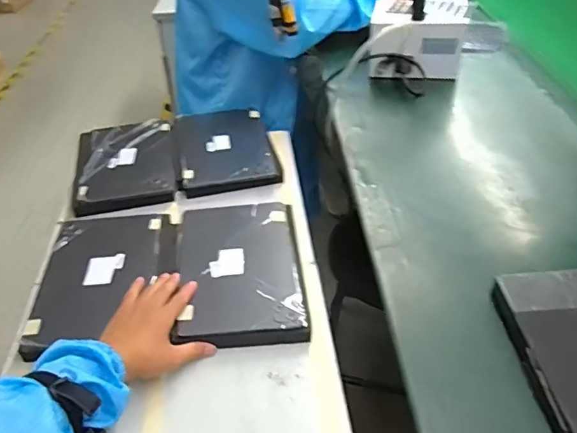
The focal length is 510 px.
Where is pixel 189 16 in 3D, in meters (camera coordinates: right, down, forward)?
(-0.223, -0.445, 1.109)

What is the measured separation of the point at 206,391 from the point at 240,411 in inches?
1.91

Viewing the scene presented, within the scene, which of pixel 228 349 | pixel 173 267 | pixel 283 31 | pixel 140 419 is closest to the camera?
pixel 140 419

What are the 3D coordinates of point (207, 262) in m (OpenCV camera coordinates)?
(-0.120, 0.067, 0.732)

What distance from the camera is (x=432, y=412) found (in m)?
0.469

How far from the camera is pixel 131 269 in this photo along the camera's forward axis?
28.70 inches

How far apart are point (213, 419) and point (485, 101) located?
0.650 m

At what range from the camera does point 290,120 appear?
127.5 centimetres

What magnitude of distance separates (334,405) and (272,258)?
0.746ft

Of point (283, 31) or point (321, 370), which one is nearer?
point (321, 370)

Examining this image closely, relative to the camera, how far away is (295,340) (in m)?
0.661

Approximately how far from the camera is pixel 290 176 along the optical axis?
0.923m

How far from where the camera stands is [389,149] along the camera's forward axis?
0.984 metres

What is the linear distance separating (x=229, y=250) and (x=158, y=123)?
1.349ft

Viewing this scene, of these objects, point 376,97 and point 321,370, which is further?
point 376,97

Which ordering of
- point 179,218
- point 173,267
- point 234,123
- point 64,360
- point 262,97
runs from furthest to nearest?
point 262,97 > point 234,123 > point 179,218 > point 173,267 > point 64,360

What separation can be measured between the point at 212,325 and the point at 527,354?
35.9cm

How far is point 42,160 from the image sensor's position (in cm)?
189.6

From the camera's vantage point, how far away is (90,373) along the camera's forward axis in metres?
0.505

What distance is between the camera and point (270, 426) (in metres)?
0.579

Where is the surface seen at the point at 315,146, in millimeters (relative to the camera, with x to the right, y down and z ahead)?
(67, -184, 1342)

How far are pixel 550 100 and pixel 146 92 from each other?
165.6 cm
